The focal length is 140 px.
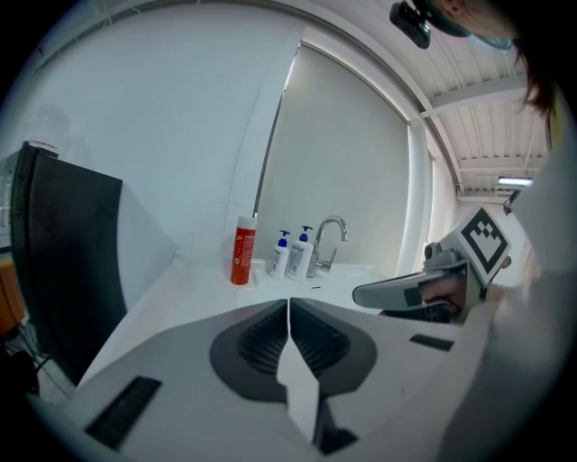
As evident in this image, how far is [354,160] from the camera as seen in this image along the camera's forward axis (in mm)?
847

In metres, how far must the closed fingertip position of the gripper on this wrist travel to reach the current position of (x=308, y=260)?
0.365

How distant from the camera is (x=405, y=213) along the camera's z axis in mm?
1231

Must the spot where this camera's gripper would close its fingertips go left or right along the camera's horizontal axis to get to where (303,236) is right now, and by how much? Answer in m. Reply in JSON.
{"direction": "right", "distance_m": 0.043}

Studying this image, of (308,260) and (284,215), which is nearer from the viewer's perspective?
(308,260)

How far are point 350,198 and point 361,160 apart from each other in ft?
1.065

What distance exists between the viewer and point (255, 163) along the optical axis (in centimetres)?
46.2

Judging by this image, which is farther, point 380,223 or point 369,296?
point 380,223

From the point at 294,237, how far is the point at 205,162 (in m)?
0.537

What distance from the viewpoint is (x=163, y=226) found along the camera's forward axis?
371 millimetres

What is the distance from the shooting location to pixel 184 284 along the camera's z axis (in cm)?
29.4

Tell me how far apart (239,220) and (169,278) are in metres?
0.256

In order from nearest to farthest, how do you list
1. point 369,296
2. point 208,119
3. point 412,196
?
point 369,296, point 208,119, point 412,196

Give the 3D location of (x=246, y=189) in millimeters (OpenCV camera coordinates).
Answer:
(-152, -152, 463)

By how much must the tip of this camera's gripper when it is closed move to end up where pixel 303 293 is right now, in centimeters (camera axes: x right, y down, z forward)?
(3.8, 14.7, 30.2)

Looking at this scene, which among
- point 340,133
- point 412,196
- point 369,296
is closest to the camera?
point 369,296

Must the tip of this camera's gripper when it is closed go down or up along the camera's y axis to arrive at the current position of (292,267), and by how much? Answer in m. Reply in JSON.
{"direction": "down", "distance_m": 0.077}

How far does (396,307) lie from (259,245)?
2.014 feet

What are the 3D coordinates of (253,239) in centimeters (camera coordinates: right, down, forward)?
(-10.5, 2.5, 39.8)

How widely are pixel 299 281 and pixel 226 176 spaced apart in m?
0.454

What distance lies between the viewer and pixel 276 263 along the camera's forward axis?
449mm

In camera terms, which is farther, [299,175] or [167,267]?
[299,175]

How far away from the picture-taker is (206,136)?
383 millimetres

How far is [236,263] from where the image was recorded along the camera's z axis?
1.246ft

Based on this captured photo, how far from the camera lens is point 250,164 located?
1.494 feet

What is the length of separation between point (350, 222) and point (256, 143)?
74.6 cm

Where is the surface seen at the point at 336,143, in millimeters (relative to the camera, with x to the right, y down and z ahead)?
(313, -580, 774)
